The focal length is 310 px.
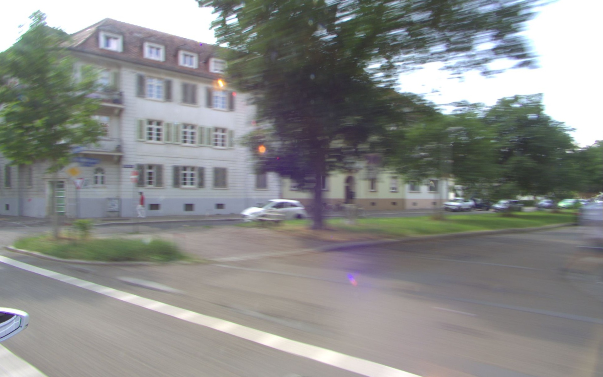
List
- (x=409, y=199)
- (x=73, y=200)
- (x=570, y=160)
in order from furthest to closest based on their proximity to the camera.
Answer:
(x=409, y=199)
(x=570, y=160)
(x=73, y=200)

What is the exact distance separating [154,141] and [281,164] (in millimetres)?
16248

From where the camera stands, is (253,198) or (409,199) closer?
(253,198)

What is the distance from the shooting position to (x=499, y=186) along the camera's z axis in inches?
893

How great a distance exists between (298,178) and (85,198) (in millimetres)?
17842

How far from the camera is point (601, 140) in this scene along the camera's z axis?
3950 centimetres

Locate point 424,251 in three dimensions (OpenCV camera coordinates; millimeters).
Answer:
(3481, 1564, 8789)

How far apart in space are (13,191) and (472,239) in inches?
1221

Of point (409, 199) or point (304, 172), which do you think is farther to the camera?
point (409, 199)

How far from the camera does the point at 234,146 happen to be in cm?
2702

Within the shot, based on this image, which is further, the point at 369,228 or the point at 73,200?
the point at 73,200

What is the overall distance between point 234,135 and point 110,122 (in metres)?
9.26

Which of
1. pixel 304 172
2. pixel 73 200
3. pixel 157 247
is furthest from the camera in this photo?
pixel 73 200

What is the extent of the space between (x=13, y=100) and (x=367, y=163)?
455 inches

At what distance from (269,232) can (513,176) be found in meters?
19.8

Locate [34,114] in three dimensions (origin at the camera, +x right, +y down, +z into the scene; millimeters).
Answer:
(-8862, -2534, 10209)

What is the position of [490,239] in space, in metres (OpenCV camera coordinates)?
(7.14, 1.66, 11.70)

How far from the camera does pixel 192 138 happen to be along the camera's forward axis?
98.6 feet

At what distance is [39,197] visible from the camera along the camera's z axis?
70.7 ft

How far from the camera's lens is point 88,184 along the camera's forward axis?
19.9 meters

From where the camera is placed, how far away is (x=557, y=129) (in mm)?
23416

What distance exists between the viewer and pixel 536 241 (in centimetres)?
1109

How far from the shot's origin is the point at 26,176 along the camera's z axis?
2292cm
